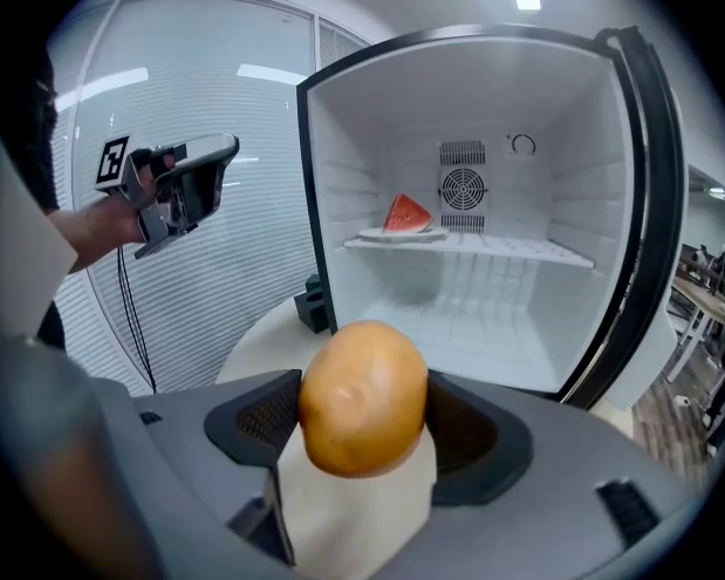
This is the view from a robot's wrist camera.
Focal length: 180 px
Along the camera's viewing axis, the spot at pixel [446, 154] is 283 mm out.
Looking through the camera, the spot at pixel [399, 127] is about 292 mm away.
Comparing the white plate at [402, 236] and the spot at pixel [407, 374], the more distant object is the white plate at [402, 236].
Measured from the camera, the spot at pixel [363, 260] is 344 mm away.
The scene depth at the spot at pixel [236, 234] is 628 mm.
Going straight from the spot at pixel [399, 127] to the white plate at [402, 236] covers 281 mm.
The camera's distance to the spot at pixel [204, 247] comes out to 548 mm.
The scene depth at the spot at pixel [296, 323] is 507 mm.
